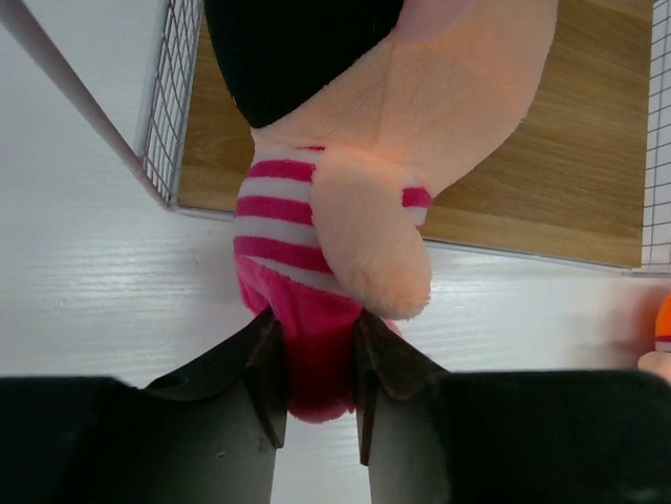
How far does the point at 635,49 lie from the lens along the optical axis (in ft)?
0.896

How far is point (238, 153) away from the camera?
203mm

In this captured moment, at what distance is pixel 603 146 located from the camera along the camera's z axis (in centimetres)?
26.3

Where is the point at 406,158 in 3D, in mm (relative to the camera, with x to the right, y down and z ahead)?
(18, -27, 110)

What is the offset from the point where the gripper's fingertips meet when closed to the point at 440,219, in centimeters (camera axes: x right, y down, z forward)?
(6.3, -3.8, 8.1)

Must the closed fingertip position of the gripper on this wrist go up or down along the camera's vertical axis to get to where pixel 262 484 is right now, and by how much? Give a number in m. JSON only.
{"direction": "down", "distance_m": 0.033}

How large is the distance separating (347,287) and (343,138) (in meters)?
0.039

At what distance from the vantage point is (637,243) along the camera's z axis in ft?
0.879

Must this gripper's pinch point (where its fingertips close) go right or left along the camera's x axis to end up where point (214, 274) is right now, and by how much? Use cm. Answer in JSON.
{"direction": "left", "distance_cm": 5.8}

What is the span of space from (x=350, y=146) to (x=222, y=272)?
0.126 m

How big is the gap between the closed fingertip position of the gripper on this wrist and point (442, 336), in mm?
118

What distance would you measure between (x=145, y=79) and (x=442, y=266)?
0.190m

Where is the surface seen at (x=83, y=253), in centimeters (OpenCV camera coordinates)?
(-12.3, -0.2, 19.5)

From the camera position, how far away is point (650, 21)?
0.277 m

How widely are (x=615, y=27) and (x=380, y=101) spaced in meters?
0.267

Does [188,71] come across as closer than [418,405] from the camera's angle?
No

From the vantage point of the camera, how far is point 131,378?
0.198m

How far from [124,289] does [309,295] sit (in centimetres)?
12.8

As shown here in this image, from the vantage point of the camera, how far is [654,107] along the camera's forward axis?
0.275 m

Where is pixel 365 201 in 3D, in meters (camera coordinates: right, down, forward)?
(0.007, -0.014, 0.104)

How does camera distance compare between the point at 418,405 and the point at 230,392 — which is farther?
the point at 230,392

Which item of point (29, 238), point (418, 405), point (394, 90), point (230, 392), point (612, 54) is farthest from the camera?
point (612, 54)

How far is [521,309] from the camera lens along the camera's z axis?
0.256 m

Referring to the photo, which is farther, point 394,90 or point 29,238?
point 29,238

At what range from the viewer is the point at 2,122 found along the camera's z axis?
0.620 ft

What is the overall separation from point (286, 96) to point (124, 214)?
13.4 centimetres

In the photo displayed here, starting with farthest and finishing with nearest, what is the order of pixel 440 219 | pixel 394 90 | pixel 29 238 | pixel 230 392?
pixel 440 219 → pixel 29 238 → pixel 394 90 → pixel 230 392
